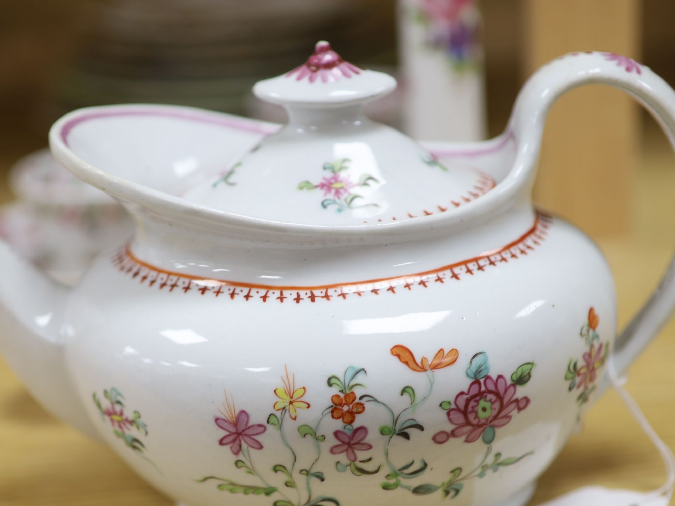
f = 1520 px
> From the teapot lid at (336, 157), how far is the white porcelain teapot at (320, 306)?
about 4.7 centimetres
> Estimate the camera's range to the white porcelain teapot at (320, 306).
about 40.2 centimetres
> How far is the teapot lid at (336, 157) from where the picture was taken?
about 42.3 centimetres
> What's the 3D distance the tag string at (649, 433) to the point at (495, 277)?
about 10.6 centimetres
